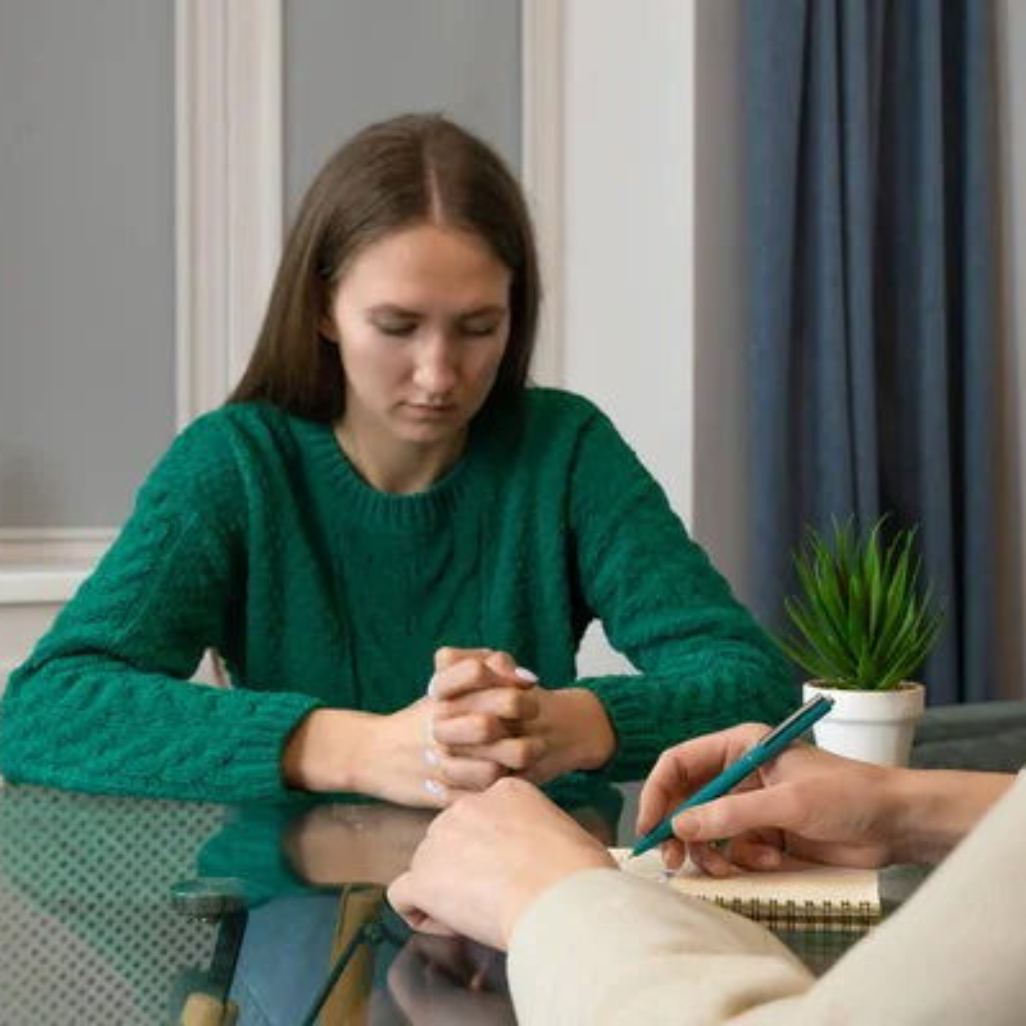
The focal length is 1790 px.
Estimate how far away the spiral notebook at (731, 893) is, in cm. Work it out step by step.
Endpoints: (620, 868), (880, 893)
Real span ≈ 14.5 cm
Apparent span = √((880 - 620)² + (893 - 868)²) = 261 px
Distance = focal length · real span / apparent span = 1790 · 14.5 / 261 = 99.4 cm
